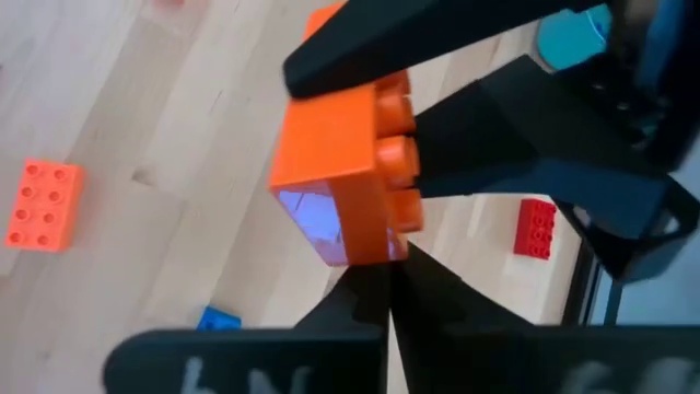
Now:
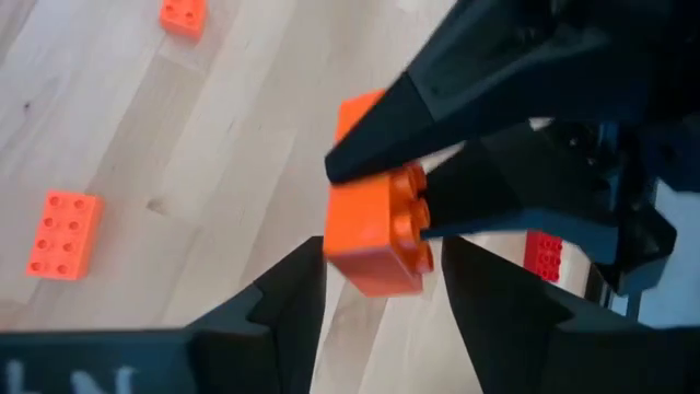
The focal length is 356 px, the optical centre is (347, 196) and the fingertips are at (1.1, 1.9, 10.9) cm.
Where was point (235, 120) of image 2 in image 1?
[223, 90]
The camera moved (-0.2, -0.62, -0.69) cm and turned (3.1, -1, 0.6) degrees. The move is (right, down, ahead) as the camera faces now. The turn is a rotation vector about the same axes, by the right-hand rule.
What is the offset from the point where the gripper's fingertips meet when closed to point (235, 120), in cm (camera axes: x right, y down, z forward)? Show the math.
Same point in image 1: (223, 90)
Lens distortion: small
Corrected for the turn = (223, 90) rotated by (-3.1, 1, -0.6) degrees = (231, 112)
Parallax in y = 112 - 120 = -8 px, too small to triangulate
Estimated depth ≈ 32.8 cm
Right of the camera = (x - centre x) · depth / focal length = (235 - 347) · 32.8 / 356 = -10.3 cm
Down from the camera = (y - centre y) · depth / focal length = (120 - 196) · 32.8 / 356 = -7.0 cm
Offset = (right, down, depth) - fingertips = (-10.3, -7.0, 32.8) - (1.1, 1.9, 10.9) = (-11.4, -8.9, 21.9) cm
Is that point where the fingertips would close? no
